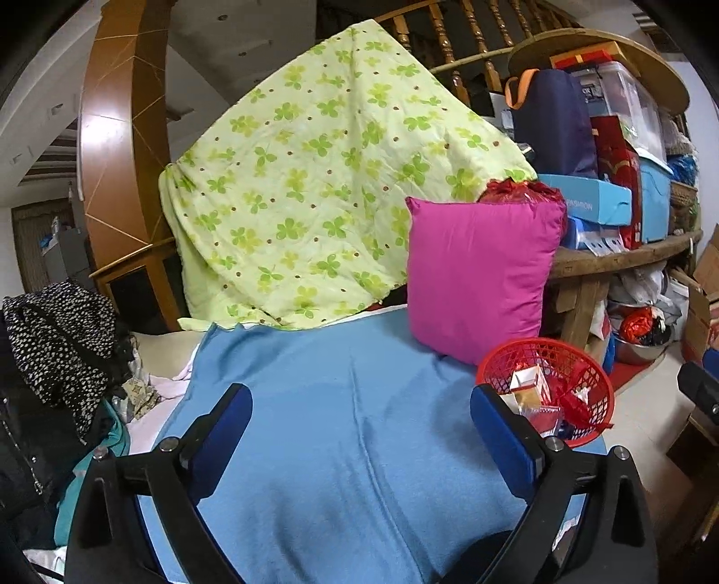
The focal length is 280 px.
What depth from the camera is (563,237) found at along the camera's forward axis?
1.832 ft

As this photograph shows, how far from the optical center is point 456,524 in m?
0.289

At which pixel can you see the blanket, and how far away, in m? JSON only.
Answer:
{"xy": [341, 426], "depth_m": 0.511}

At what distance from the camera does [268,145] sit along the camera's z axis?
0.993 m

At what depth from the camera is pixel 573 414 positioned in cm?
30.3

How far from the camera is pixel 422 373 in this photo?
0.603 m

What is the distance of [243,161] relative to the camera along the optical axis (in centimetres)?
99.8

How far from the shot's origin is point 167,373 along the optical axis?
0.769 m

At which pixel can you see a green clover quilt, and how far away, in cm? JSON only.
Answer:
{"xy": [314, 202], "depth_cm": 108.9}

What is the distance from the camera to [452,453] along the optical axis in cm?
40.4

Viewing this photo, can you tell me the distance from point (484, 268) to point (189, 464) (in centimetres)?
52.2

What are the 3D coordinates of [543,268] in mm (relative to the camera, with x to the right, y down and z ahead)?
(323, -70, 402)

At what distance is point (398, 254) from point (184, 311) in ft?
3.224

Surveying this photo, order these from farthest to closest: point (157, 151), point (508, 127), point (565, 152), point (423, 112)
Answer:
point (157, 151)
point (508, 127)
point (423, 112)
point (565, 152)

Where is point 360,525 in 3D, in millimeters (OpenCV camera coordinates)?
(1, 318, 313)

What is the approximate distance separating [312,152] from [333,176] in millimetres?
143

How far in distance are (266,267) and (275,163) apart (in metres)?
0.455

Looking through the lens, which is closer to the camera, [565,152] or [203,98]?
[565,152]

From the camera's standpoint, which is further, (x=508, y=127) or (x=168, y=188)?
(x=168, y=188)
